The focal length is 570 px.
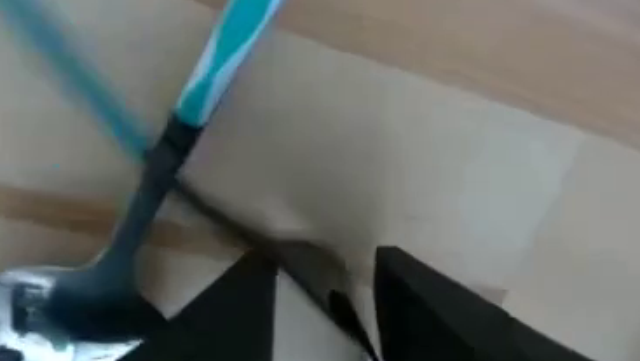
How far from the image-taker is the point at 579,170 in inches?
5.13

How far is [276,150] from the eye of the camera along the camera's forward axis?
0.353 ft

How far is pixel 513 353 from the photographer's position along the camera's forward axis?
2.68 inches

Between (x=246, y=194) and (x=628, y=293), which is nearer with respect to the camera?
(x=246, y=194)

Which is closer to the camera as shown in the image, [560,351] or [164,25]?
[560,351]

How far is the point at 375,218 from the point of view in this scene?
0.395 feet

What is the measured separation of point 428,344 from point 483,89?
57mm

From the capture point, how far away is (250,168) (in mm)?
108

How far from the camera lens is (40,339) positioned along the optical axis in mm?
95

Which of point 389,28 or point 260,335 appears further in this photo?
point 389,28

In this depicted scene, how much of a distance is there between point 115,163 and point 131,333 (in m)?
0.03

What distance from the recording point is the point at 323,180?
11.3 cm

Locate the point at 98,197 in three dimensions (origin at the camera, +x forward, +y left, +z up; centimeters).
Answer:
(10.2, 4.1, -0.3)

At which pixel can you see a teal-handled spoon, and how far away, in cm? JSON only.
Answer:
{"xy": [229, 14], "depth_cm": 9.1}

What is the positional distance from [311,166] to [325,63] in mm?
20

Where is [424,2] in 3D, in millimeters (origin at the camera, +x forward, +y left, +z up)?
(104, -19, 32)

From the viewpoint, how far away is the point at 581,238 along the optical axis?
0.456 feet
